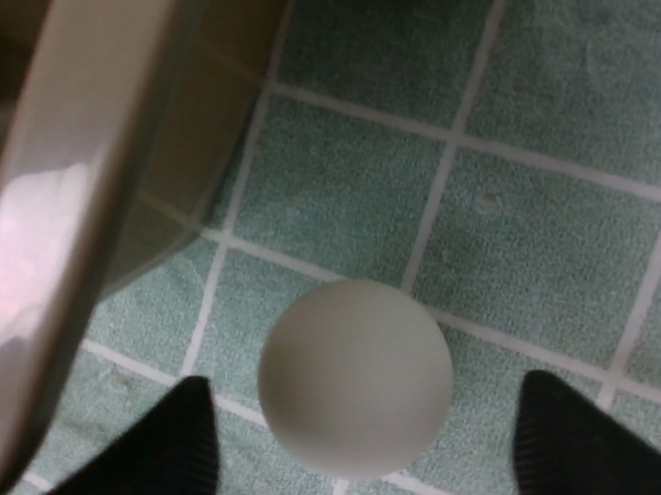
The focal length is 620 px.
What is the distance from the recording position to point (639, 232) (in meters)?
0.134

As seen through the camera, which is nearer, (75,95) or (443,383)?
(75,95)

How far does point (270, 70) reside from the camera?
0.512ft

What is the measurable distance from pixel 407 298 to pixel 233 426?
0.213ft

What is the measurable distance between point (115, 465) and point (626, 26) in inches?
5.09

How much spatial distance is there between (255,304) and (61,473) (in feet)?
0.251

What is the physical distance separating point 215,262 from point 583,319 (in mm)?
90

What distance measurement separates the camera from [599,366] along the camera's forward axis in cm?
13.6

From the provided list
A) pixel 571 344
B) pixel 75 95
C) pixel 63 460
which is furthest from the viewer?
pixel 63 460

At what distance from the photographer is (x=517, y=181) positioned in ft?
0.460

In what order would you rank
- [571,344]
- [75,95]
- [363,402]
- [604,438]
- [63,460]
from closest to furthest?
[75,95] < [604,438] < [363,402] < [571,344] < [63,460]

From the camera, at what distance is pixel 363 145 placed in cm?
15.0

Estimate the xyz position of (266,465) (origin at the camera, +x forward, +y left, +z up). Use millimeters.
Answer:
(159, 16, -56)

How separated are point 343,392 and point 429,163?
0.059 metres

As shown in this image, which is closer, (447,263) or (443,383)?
(443,383)

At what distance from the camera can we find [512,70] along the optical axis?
14.0cm

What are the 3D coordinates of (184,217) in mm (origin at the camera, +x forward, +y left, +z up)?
(143, 33, 7)

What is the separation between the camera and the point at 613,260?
0.443 ft

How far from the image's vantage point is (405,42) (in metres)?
0.147

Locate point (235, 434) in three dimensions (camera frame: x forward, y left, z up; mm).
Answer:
(161, 24, -48)

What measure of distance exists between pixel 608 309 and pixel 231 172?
0.311ft

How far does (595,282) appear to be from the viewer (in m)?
0.136
